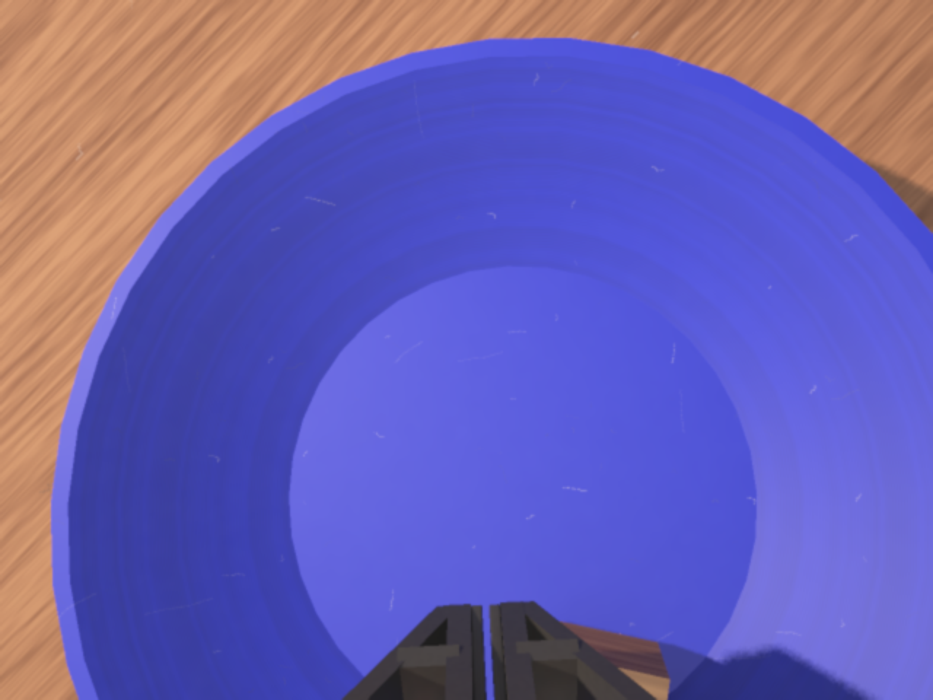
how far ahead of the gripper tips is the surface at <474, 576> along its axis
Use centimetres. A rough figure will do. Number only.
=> 3
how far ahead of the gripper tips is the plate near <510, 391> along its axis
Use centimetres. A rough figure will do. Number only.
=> 5
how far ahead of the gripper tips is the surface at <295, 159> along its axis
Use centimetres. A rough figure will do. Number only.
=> 6
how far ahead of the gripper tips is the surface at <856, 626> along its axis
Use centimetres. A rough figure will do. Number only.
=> 1
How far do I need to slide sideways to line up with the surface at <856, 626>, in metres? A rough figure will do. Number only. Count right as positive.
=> +0.05
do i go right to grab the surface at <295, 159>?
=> no
